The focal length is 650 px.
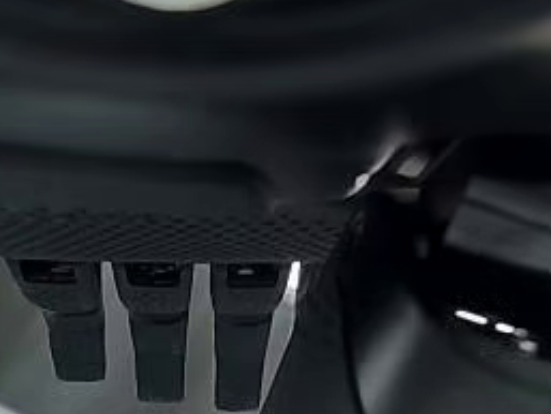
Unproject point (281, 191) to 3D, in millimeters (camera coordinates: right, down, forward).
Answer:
(1, -1, 67)

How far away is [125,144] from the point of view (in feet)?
0.207

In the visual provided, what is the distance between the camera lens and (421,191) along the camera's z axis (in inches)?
2.64

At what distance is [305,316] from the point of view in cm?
6.8

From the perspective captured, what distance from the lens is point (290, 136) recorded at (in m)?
0.061

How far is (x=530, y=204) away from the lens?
0.061 m

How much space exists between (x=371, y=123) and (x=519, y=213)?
1.6 cm

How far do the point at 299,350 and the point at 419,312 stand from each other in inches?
0.55

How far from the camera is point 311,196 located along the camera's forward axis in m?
0.067

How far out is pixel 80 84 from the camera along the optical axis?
0.059 m

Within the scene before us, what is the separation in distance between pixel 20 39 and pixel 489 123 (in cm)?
4.0

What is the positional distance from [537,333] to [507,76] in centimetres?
2.2

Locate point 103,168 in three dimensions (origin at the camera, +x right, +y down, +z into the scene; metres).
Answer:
(-0.017, -0.004, 0.066)

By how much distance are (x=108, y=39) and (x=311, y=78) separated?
0.055 ft

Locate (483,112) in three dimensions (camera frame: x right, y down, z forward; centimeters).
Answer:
(1.7, -0.7, 5.8)

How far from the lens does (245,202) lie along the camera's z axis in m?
0.069

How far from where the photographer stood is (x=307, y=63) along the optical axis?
0.057 metres

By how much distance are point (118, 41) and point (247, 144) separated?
0.045 ft
